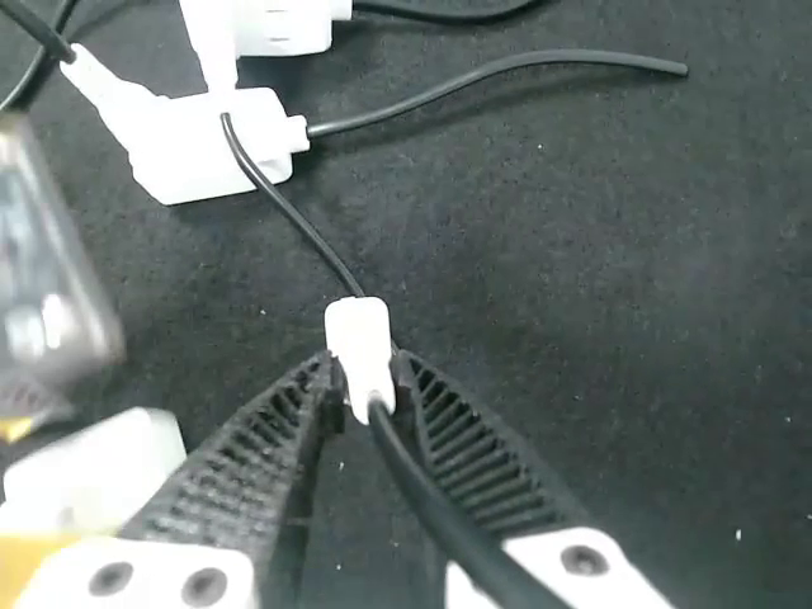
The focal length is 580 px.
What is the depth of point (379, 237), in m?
0.190
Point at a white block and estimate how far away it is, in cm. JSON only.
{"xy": [202, 141], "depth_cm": 18.2}
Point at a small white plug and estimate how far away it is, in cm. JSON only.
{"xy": [363, 333], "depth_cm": 13.3}
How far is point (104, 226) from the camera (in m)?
0.204
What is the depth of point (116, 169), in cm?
20.8
